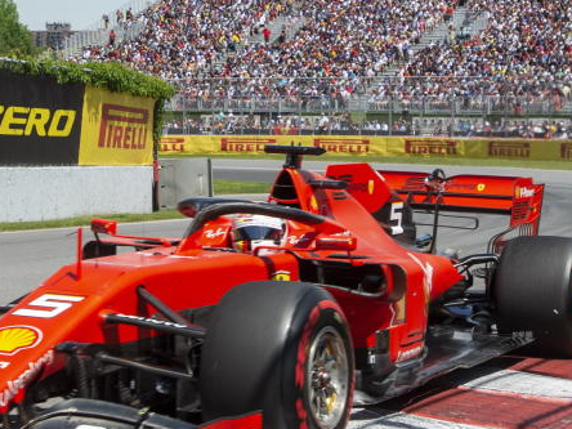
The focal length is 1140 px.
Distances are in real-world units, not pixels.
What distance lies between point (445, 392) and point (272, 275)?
4.96ft

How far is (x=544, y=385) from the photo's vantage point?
23.7ft

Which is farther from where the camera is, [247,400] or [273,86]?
[273,86]

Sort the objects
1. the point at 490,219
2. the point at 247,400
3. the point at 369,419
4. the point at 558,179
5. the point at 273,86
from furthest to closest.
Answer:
1. the point at 273,86
2. the point at 558,179
3. the point at 490,219
4. the point at 369,419
5. the point at 247,400

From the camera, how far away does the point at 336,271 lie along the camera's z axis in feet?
21.4

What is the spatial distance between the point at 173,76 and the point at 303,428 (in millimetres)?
51361

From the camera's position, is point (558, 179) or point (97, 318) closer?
point (97, 318)

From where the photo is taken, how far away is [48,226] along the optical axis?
1784 cm

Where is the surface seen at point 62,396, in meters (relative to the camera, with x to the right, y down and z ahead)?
(-1.02, 0.82, 5.15)

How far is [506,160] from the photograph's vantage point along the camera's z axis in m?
39.3

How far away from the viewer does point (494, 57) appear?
47.0 meters

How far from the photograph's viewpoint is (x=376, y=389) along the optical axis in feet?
20.2

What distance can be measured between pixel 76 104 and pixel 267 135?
1028 inches

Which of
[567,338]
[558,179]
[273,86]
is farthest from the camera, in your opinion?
[273,86]

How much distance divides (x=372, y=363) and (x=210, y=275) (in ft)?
3.56

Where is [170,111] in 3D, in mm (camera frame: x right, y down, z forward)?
(-4888, -4364, 48264)

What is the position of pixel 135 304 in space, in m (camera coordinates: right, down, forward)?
(-0.71, 0.42, 5.35)

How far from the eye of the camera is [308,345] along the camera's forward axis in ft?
16.3

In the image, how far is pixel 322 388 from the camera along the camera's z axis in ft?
17.1

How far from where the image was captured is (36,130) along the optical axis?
18.7m

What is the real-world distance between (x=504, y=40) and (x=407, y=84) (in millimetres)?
6076

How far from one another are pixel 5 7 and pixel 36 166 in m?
59.5

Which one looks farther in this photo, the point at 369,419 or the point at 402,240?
the point at 402,240
